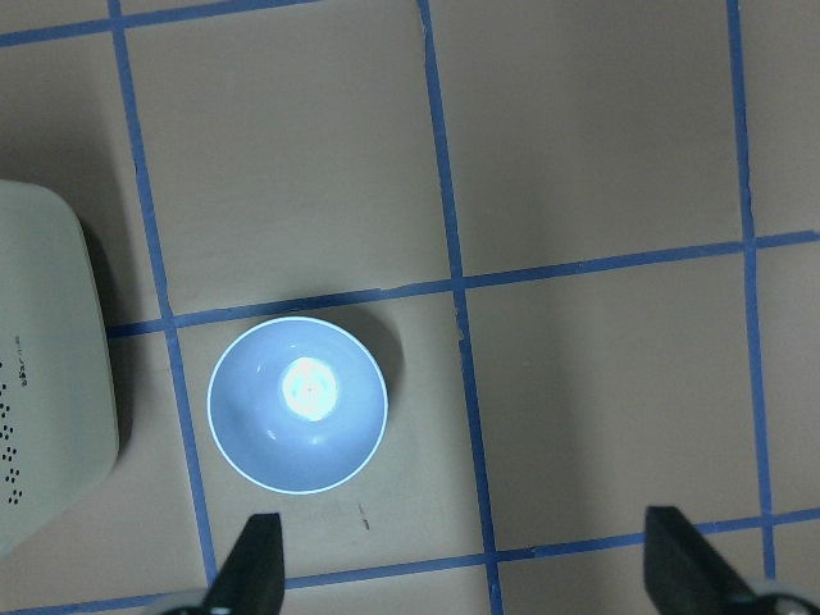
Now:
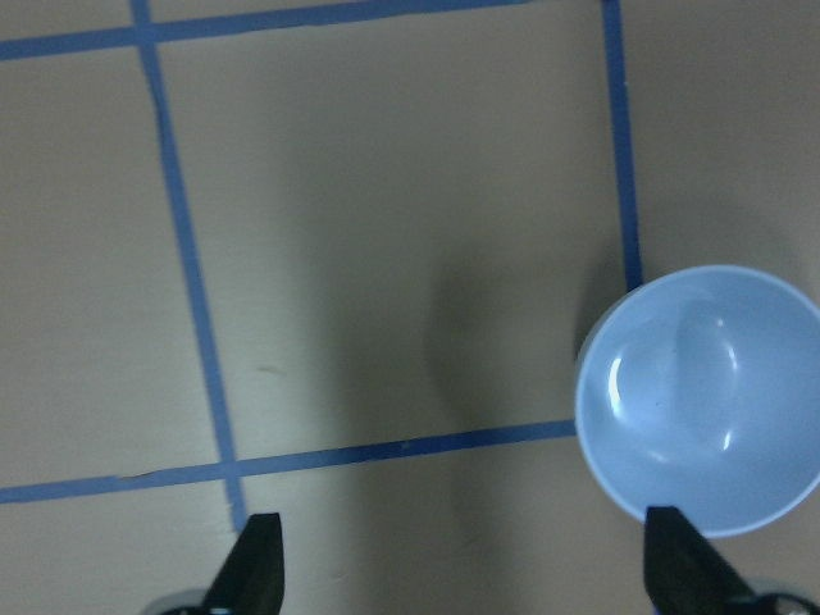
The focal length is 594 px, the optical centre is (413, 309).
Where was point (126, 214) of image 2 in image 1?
[393, 101]
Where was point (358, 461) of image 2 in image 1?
[548, 276]
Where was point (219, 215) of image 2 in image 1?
[457, 101]
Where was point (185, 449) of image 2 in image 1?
[428, 268]
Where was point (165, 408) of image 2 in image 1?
[415, 239]
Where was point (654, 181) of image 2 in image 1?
[758, 72]
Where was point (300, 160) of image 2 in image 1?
[513, 62]
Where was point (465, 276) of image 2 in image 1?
[626, 142]
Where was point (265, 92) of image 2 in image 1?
[490, 15]
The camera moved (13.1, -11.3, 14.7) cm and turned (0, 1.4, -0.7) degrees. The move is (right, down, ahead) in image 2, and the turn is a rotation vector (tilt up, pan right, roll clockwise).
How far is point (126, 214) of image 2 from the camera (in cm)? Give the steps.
Same point in image 1: (393, 101)
Lens distortion: small
With the camera's turn undone = (393, 101) rotated by (0, -1.4, 0.7) degrees = (381, 100)
Disparity in x = 381 - 126 = 255 px
Pixels from centre = 381 - 413 = -32 px
Depth = (focal length * move right - pixels from centre * move ahead) / disparity = (594 * 13.1 - (-32) * 14.7) / 255 = (7781.4 - (-470.4)) / 255 = 8251.8 / 255 = 32.4 cm
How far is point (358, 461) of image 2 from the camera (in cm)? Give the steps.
Same point in image 1: (548, 276)
Lens distortion: small
With the camera's turn undone = (548, 276) rotated by (0, -1.4, 0.7) degrees = (533, 278)
Disparity in y = 278 - 461 = -183 px
Pixels from centre = 278 - 309 = -31 px
Depth = (focal length * move down - pixels from centre * move ahead) / disparity = (594 * (-11.3) - (-31) * 14.7) / (-183) = (-6712.2 - (-455.7)) / (-183) = -6256.5 / (-183) = 34.2 cm
